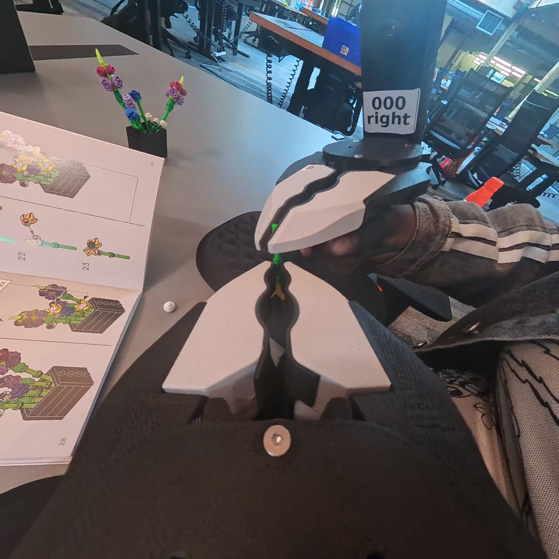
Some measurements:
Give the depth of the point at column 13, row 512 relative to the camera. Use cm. about 8.9 cm
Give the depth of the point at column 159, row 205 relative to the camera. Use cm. about 24.1 cm
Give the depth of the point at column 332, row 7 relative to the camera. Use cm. about 464.1 cm
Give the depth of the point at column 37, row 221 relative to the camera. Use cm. about 15.4 cm
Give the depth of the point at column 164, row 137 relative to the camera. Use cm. about 28.1 cm
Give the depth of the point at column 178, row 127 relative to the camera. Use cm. about 35.8 cm
